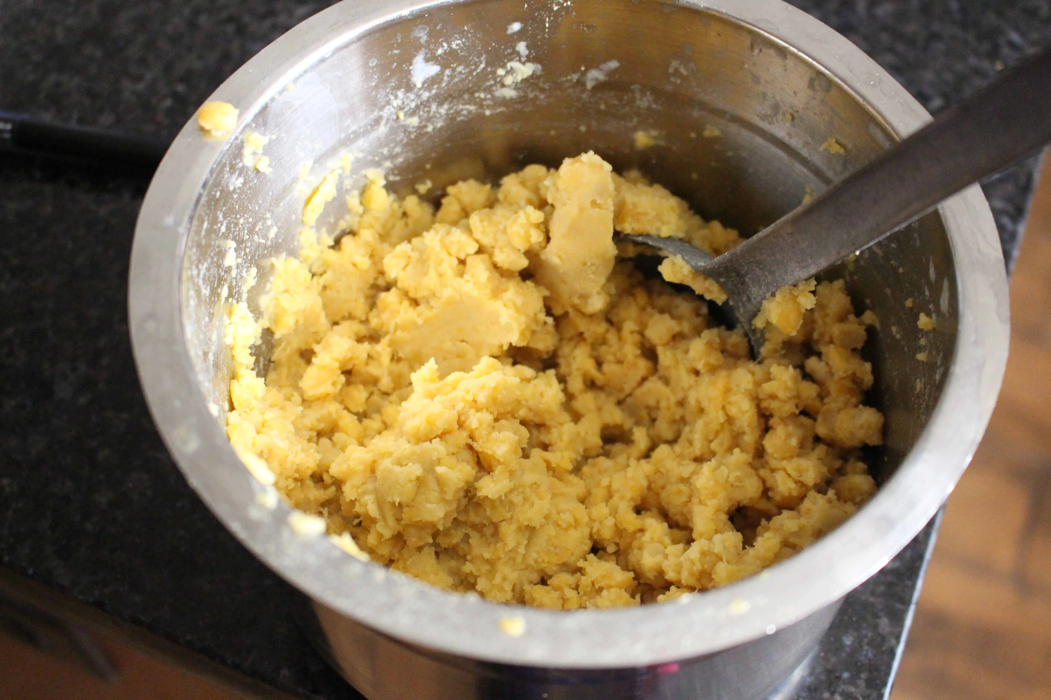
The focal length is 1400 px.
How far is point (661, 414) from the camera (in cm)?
33.8
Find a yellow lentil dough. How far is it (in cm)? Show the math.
Position in the image: (548, 395)
Endpoints: (227, 337), (879, 442)
Apparent span = sqrt((879 - 227)**2 + (442 - 337)**2) = 660 px
True span ~ 15.5 cm
Distance = focal length * true span / apparent span = 1400 * 15.5 / 660 = 32.9 cm
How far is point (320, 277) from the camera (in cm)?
34.5
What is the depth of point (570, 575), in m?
0.313
